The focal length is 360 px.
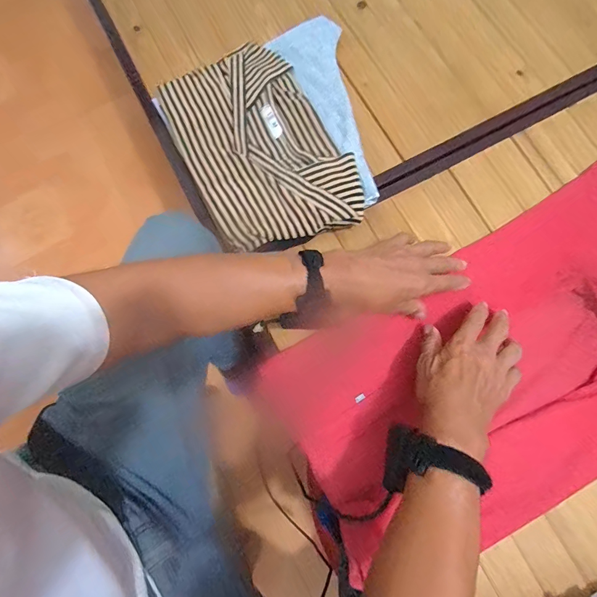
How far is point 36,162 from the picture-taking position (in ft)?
3.440

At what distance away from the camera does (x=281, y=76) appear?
0.545 meters

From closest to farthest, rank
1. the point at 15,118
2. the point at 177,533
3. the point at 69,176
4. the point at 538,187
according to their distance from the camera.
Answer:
the point at 177,533 → the point at 538,187 → the point at 69,176 → the point at 15,118

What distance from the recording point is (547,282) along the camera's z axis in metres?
0.504

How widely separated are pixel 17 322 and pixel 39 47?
138.6cm

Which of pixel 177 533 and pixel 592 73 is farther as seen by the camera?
pixel 592 73

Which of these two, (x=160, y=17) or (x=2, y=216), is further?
(x=2, y=216)

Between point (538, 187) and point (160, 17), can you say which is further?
point (160, 17)

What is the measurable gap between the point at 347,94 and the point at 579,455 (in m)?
0.590

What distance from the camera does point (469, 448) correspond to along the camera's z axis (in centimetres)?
33.0

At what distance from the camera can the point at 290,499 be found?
80.2 cm

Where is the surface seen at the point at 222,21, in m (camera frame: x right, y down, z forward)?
(-0.132, -0.484, 0.623)

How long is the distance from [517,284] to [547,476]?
0.250m

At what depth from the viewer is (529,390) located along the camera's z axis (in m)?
0.478

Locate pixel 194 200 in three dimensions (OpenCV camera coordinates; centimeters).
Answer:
(-15.0, -14.1, 51.6)

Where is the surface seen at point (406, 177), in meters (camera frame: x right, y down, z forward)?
(0.164, -0.184, 0.542)

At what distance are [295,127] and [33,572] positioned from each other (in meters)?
0.547

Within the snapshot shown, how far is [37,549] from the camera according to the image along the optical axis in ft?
0.770

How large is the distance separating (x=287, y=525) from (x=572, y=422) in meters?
0.619

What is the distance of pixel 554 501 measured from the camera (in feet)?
1.433

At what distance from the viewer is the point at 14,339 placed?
221 mm

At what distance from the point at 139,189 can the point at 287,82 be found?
1.995ft

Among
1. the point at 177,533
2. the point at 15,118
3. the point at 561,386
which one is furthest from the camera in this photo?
the point at 15,118
